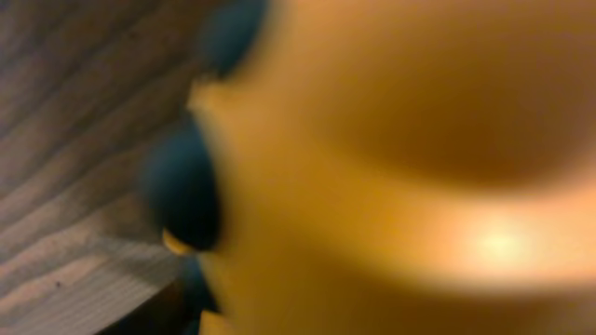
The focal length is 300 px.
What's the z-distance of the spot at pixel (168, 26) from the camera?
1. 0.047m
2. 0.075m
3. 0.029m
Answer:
2. 0.075m
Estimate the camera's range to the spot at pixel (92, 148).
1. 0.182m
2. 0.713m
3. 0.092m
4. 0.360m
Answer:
3. 0.092m
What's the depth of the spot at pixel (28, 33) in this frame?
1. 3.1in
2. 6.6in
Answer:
1. 3.1in
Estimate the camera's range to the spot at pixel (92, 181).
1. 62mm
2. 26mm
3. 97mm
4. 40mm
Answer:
3. 97mm
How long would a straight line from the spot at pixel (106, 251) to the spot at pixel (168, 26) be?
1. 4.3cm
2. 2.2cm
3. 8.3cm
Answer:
3. 8.3cm
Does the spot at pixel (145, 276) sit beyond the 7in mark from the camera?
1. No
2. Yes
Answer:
1. No
